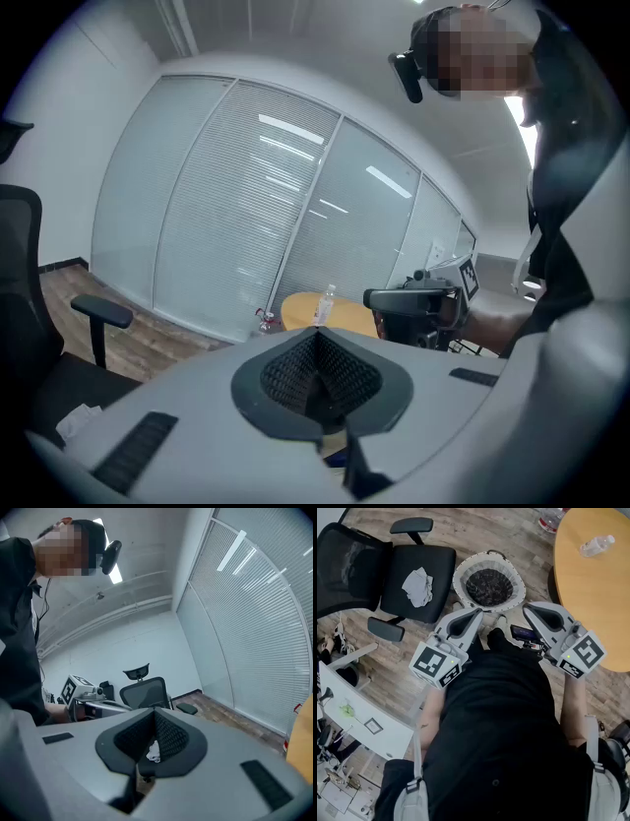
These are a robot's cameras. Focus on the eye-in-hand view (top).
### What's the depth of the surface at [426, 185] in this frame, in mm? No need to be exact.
1454 millimetres

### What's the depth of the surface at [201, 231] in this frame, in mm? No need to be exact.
1026 millimetres

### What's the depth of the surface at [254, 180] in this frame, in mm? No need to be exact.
1077 millimetres

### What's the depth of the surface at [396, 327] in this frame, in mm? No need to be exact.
193 millimetres

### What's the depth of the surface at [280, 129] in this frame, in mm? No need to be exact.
1056 millimetres

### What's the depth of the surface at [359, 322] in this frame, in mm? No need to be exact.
905 millimetres

